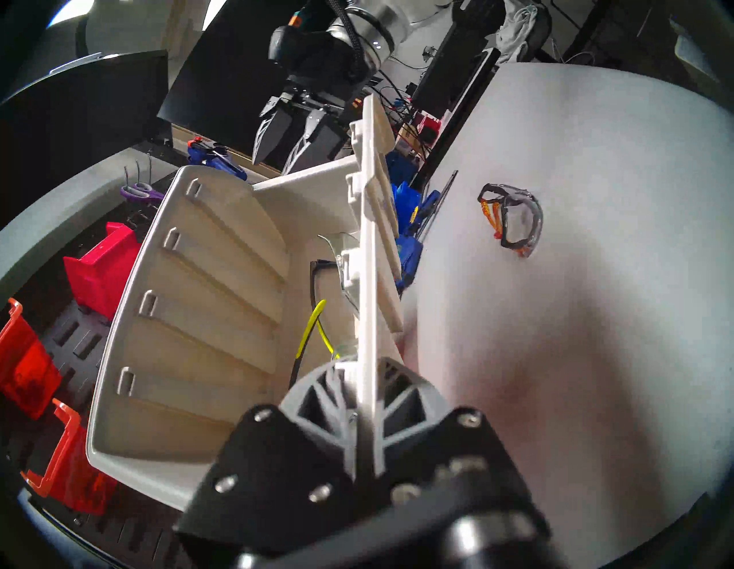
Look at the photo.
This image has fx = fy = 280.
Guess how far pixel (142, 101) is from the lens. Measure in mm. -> 669 millimetres
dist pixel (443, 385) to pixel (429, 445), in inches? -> 12.6 inches
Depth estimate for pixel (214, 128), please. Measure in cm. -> 62.1 centimetres
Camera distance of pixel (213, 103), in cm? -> 60.5 centimetres
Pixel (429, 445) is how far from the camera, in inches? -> 2.6 inches
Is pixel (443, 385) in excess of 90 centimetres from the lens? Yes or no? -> no
